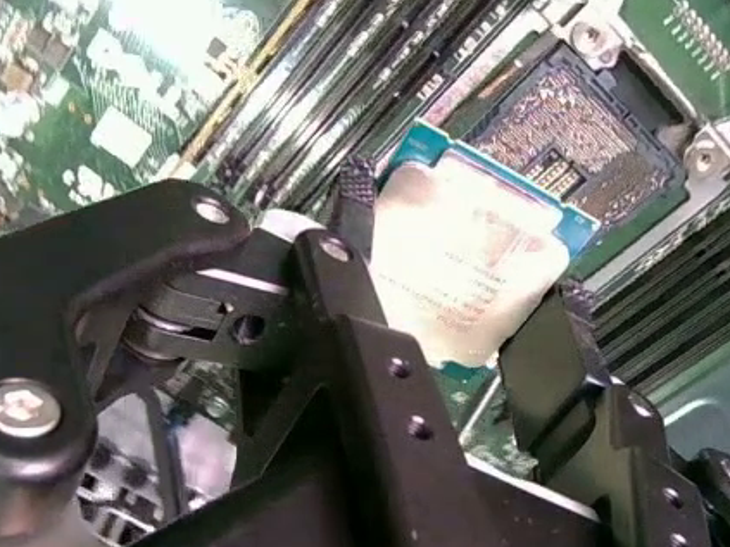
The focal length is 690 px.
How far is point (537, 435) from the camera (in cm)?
13.1
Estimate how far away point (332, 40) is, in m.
0.17
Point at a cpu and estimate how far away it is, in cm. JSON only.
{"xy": [480, 235], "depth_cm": 14.0}
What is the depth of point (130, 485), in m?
0.28
